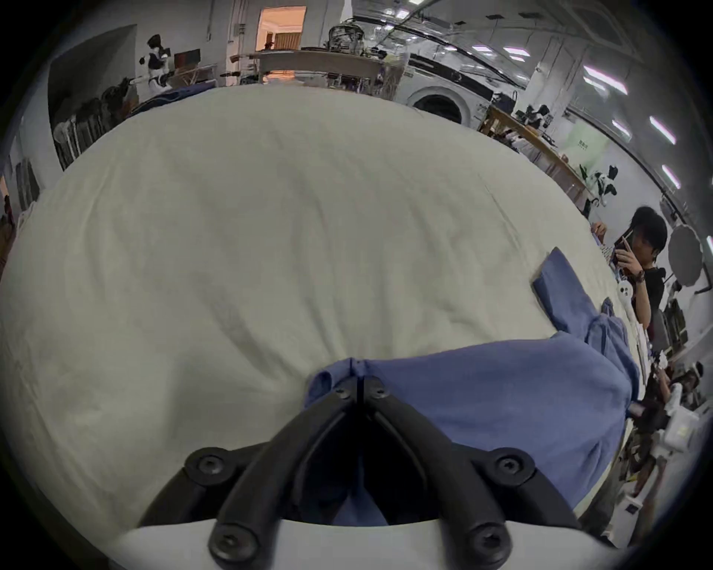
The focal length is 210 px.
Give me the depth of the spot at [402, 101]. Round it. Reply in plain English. 91 cm.
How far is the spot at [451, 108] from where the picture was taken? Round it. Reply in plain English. That's 93 cm.
